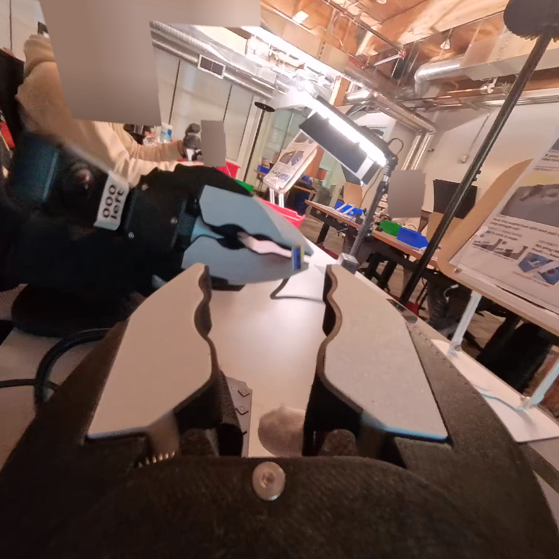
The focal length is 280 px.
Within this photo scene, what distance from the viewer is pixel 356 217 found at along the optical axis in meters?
2.741

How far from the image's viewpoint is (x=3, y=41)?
320.7cm

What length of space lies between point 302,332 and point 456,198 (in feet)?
4.865

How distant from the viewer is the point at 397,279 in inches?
157.62

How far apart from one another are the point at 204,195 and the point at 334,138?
791 mm

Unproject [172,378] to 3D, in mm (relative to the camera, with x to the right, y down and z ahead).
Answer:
(-28, 25, 71)

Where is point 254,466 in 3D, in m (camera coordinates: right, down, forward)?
(-0.005, 0.034, 0.051)

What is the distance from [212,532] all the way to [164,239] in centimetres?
19.6

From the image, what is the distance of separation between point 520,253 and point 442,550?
54.5 cm

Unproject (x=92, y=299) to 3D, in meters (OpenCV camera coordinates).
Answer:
(-0.214, 0.023, 0.313)

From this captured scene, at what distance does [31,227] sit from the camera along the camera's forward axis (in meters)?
0.289

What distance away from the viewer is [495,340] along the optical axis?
184.4 centimetres

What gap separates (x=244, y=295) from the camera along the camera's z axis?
51.5 centimetres

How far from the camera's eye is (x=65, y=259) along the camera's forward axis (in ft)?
0.928

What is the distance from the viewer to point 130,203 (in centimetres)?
22.1

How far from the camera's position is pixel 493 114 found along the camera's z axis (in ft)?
15.514

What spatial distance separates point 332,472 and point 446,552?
0.73 inches

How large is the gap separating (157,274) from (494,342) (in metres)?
2.212
